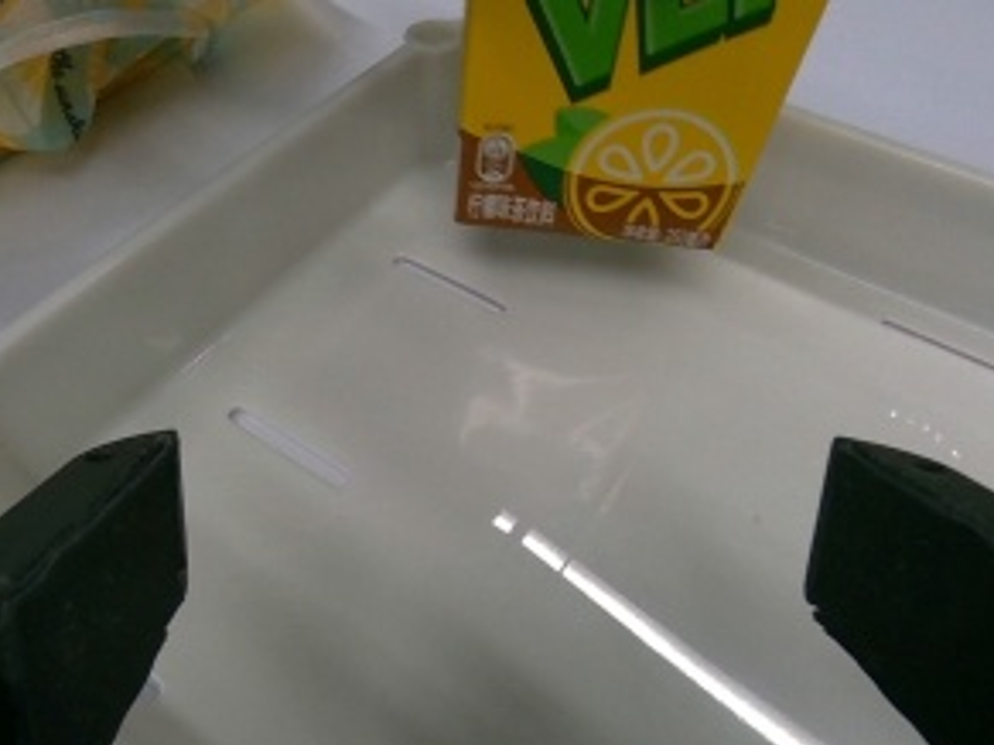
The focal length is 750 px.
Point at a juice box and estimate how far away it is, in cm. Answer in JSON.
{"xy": [623, 90], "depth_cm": 15.0}
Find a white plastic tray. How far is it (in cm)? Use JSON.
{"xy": [507, 422], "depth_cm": 17.3}
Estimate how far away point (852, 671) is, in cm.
14.0
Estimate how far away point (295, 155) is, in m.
0.184
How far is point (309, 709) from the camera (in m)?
0.138
